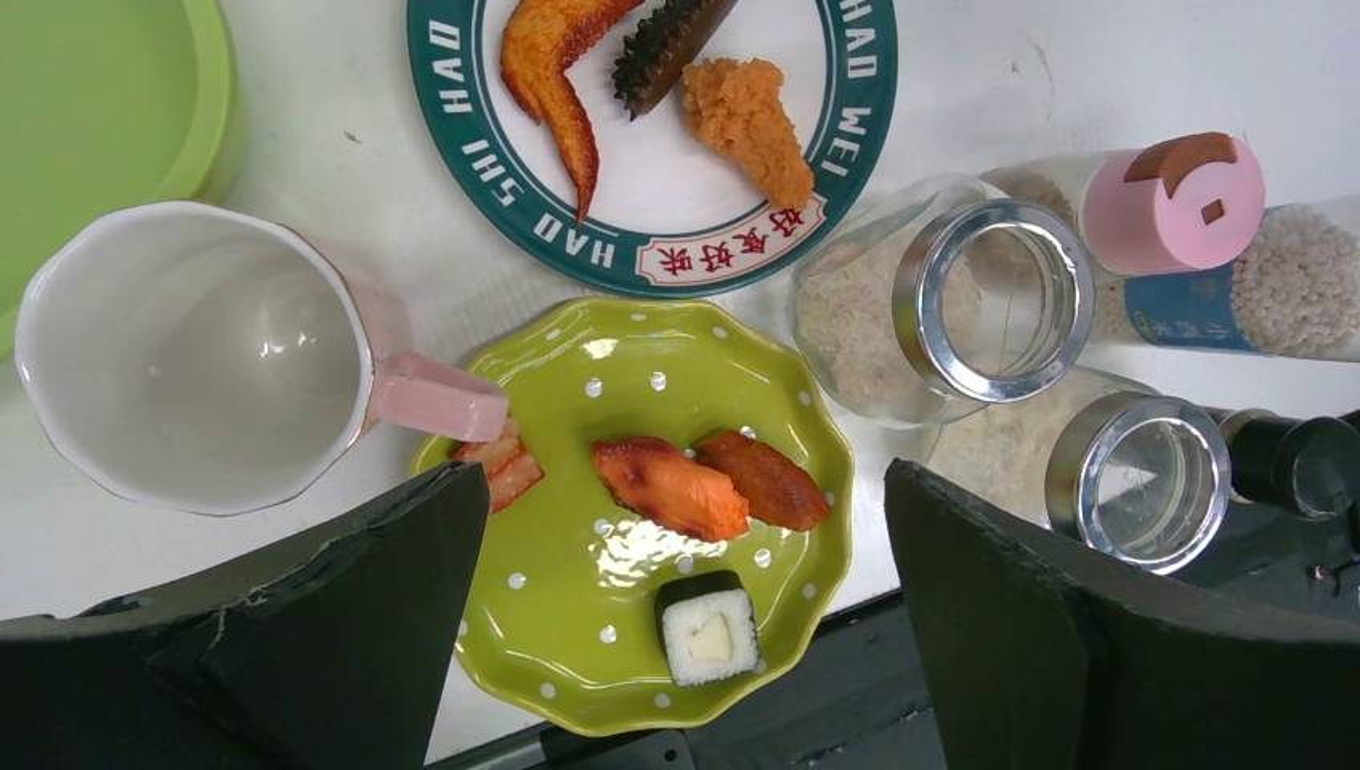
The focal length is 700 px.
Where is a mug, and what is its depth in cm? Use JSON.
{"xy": [193, 353], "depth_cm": 23.6}
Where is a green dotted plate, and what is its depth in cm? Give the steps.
Pixel: (642, 347)
Edges: (647, 728), (668, 302)
Apparent size = √((668 - 647)² + (728 - 302)²) = 427 px
True size ≈ 19.0 cm
Depth = focal length · true size / apparent size = 700 · 19.0 / 427 = 31.1 cm
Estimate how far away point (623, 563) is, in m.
0.316
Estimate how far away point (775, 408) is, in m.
0.320
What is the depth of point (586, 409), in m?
0.305
